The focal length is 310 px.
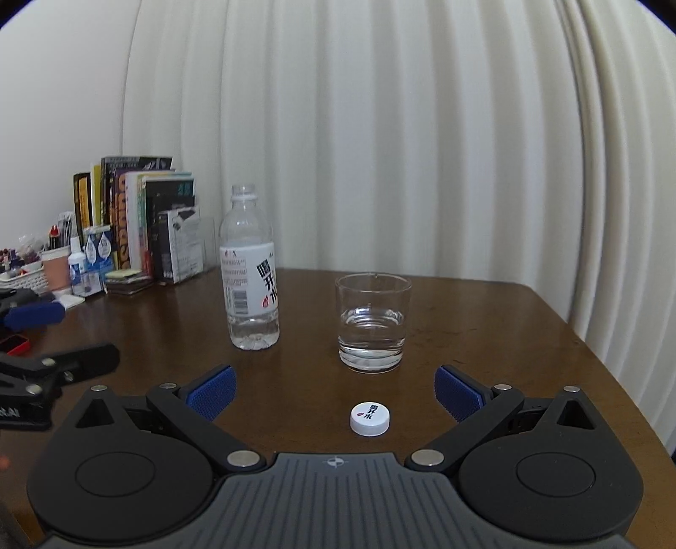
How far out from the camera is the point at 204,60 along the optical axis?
62.8 centimetres

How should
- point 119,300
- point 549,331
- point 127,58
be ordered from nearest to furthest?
point 549,331, point 119,300, point 127,58

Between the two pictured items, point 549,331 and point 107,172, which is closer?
point 549,331

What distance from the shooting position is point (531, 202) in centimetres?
55.3

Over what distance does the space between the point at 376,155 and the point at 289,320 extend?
43.1cm

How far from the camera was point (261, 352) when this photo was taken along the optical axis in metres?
0.331

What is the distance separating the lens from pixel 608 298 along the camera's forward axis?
494 mm

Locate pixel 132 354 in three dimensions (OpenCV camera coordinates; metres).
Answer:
(-0.242, 0.074, 0.310)

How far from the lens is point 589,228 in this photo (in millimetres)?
497

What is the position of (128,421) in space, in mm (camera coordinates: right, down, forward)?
(-51, 32, 60)

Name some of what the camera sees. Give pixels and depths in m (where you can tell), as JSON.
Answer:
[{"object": "clear plastic bottle", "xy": [250, 275]}, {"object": "white cap", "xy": [370, 418], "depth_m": 0.209}, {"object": "drinking glass", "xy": [373, 322]}, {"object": "red phone", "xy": [13, 343]}, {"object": "brown table", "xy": [486, 330], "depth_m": 0.368}]

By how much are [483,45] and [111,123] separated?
1062mm

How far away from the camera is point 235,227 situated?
0.984ft

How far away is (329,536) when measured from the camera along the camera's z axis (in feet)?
0.123

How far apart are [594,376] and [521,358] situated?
89mm

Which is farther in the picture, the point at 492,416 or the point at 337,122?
the point at 337,122

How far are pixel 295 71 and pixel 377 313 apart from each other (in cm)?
64.2

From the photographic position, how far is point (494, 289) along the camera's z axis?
535mm
